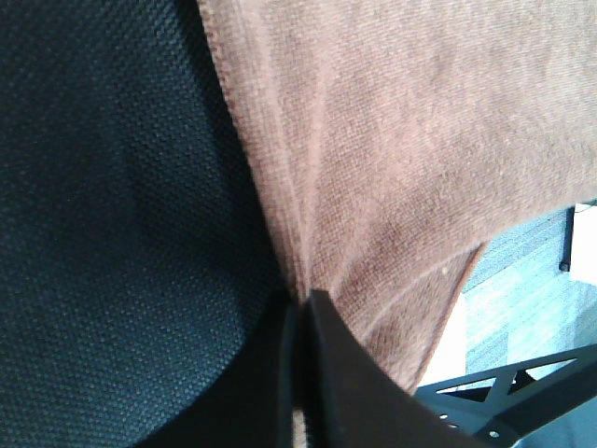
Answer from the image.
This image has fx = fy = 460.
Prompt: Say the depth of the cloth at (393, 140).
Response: 6.4 inches

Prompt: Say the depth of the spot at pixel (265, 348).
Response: 3.4 inches

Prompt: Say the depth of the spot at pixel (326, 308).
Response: 4.1 inches

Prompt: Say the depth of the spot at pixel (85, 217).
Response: 4.2 inches

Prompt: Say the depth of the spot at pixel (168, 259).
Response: 4.6 inches

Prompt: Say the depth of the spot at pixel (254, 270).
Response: 5.1 inches

